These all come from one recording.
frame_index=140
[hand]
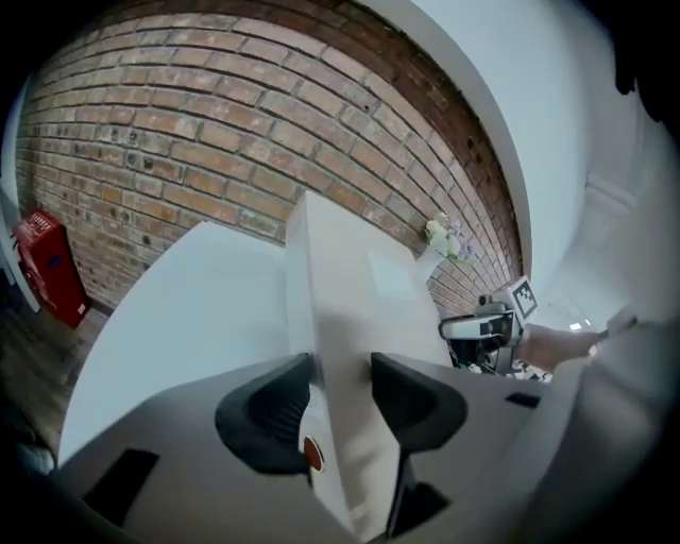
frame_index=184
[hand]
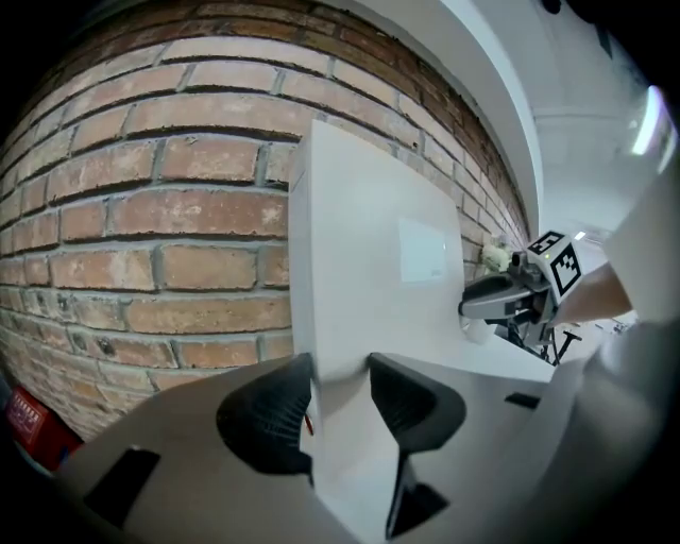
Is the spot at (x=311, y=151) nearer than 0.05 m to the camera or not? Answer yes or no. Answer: no
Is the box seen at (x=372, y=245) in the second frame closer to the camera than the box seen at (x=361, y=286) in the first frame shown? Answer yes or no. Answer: yes
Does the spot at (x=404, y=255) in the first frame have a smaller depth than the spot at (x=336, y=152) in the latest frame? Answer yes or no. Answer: no
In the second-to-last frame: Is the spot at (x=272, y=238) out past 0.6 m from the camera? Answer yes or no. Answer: no
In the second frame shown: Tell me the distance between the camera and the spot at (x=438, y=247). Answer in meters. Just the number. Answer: 0.143
